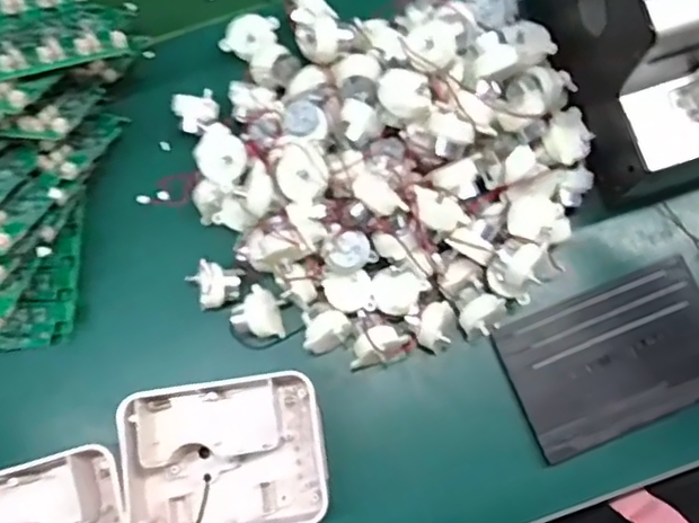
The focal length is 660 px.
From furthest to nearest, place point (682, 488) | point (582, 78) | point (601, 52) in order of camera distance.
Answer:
point (682, 488) → point (582, 78) → point (601, 52)

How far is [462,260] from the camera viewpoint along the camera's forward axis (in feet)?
1.483

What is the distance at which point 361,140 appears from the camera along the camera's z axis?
1.483ft

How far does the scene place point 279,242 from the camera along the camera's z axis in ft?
1.440

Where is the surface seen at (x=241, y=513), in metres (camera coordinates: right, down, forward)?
(-0.072, 0.169, 0.441)

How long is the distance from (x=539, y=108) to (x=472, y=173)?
6.0cm

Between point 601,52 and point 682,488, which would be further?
point 682,488

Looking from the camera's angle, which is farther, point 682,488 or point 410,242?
point 682,488

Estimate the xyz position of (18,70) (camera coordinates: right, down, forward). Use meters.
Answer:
(-0.210, -0.121, 0.432)

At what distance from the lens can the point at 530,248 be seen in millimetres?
430

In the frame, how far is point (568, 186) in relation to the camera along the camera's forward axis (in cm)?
46.3

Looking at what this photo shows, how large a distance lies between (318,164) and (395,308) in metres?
0.111

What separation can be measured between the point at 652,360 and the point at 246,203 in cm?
30.1

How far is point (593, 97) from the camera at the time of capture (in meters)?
0.452

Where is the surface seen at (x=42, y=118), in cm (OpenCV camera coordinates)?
(-20.5, -9.5, 45.1)

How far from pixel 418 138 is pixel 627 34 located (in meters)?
0.139

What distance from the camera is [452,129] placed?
1.396 feet

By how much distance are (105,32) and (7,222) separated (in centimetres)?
14.5

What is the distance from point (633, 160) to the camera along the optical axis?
42.1cm

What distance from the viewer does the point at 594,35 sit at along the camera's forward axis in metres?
0.419

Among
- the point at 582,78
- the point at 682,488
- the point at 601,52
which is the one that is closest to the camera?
the point at 601,52

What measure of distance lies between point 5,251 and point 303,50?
0.250 m
